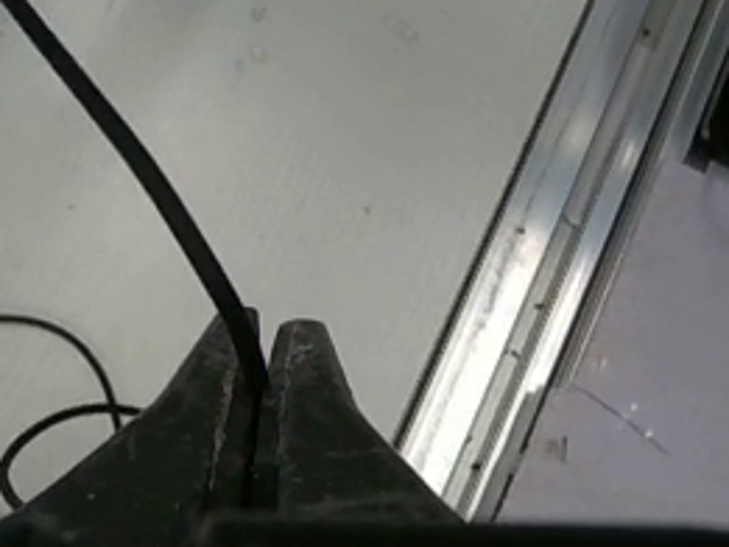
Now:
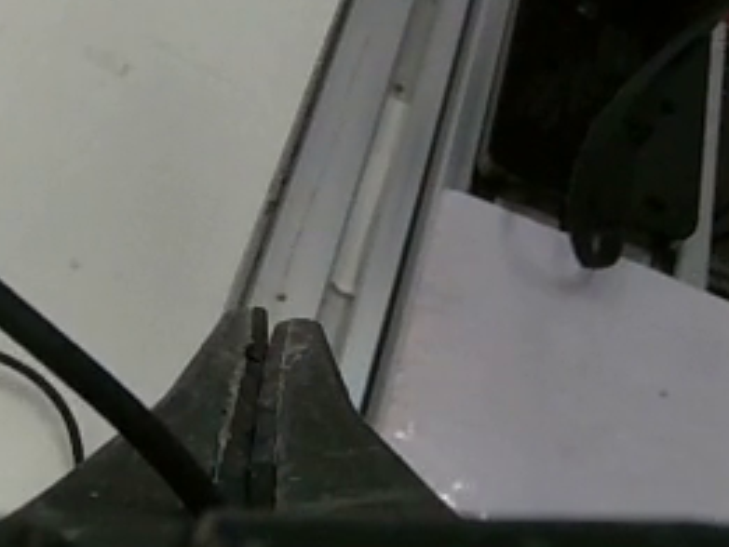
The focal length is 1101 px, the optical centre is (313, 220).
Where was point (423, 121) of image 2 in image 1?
[660, 75]
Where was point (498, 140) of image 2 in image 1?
[720, 113]
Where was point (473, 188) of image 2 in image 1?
[689, 156]
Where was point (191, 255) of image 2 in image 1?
[453, 205]
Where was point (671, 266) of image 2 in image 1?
out of view
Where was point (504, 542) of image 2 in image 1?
on the gripper
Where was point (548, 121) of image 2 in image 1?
out of view
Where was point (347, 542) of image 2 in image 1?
on the gripper
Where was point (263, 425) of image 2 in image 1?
on the gripper
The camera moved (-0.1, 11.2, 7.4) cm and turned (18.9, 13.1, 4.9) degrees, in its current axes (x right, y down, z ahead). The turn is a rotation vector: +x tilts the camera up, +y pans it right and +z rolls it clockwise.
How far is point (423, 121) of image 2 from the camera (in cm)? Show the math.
In image 1: (660, 75)
Lens distortion: small
With the camera's turn undone = (660, 75) rotated by (-18.9, -13.1, -4.9) degrees = (400, 424)
Parallax in y = 424 - 121 = 303 px
Pixels from centre = 424 - 220 = 204 px
Depth = (focal length · move down - pixels from centre · move ahead) / parallax = (1101 · 11.2 - 204 · 7.4) / 303 = (12331.2 - 1509.6) / 303 = 10821.6 / 303 = 35.7 cm
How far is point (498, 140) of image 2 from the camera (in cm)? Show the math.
In image 1: (720, 113)
Lens distortion: small
With the camera's turn undone = (720, 113) rotated by (-18.9, -13.1, -4.9) degrees = (460, 455)
Parallax in y = 455 - 140 = 315 px
Pixels from centre = 455 - 220 = 235 px
Depth = (focal length · move down - pixels from centre · move ahead) / parallax = (1101 · 11.2 - 235 · 7.4) / 315 = (12331.2 - 1739) / 315 = 10592.2 / 315 = 33.6 cm
